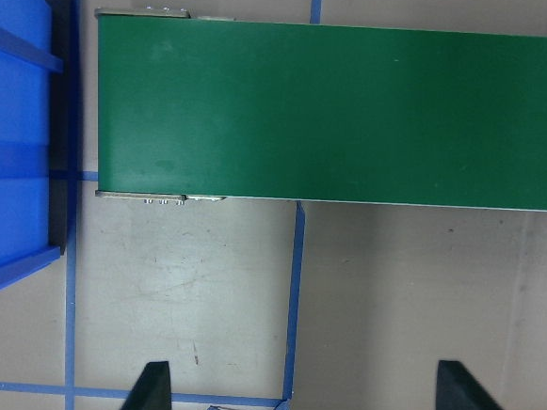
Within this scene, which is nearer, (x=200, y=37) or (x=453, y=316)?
(x=200, y=37)

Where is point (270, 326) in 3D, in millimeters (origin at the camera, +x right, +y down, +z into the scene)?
(-3, 133, 473)

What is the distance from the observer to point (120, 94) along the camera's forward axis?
378 millimetres

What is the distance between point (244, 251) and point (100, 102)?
0.202 m

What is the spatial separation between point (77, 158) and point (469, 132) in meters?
0.382

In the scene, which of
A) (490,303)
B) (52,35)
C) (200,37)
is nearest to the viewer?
(200,37)

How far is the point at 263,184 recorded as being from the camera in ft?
1.269

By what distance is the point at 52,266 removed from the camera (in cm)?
46.5

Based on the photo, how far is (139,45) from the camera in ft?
1.228

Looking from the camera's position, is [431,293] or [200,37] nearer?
[200,37]

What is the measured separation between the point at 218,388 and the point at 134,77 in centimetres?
33.5

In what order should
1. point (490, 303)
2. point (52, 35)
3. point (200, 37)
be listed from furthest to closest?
point (490, 303)
point (52, 35)
point (200, 37)

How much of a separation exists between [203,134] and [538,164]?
297 mm

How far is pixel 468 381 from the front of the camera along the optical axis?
5.04 inches

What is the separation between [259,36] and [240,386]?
14.21 inches

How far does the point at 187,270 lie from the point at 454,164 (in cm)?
28.5

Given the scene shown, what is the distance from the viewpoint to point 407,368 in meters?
0.478

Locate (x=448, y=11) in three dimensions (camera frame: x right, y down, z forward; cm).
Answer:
(17.6, -19.5, 44.2)

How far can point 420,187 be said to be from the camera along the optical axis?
0.389m

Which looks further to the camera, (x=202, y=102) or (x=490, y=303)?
(x=490, y=303)

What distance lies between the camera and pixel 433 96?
1.253 ft

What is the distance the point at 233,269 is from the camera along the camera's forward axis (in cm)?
46.7

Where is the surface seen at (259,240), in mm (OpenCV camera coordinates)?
(-15, 38, 464)
